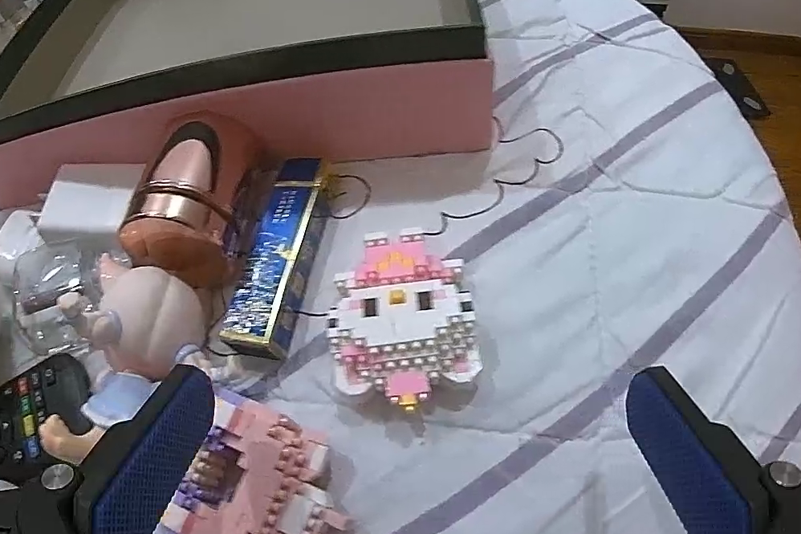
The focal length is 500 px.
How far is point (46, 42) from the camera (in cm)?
24.9
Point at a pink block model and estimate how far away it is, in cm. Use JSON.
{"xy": [250, 501], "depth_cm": 11.2}
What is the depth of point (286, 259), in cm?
16.4
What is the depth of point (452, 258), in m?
0.173
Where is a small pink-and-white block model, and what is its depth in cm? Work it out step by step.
Location: (401, 324)
Edge pixels: (326, 332), (472, 310)
Size in pixels = √((472 - 326)² + (332 - 310)²) = 148 px
True size ≈ 4.3 cm
Depth = focal length × true size / size in pixels = 500 × 4.3 / 148 = 14.5 cm
